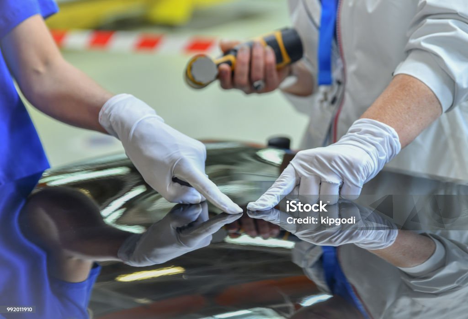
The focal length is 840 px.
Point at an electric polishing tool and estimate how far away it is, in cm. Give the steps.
Pixel: (274, 40)
Opposite edges: (184, 75), (300, 40)
Apparent size = √((300 − 184)² + (75 − 40)²) = 121 px
Physical size ≈ 19.9 cm
Distance = focal length × physical size ÷ apparent size = 840 × 19.9 ÷ 121 = 138.1 cm
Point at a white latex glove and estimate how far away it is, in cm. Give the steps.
Pixel: (335, 166)
Opposite edges: (247, 208), (397, 135)
Apparent size = √((397 − 247)² + (208 − 135)²) = 167 px
Physical size ≈ 21.1 cm
Distance = focal length × physical size ÷ apparent size = 840 × 21.1 ÷ 167 = 106.1 cm
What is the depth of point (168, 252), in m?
0.93
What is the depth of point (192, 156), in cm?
108.2
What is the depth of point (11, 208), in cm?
105.6
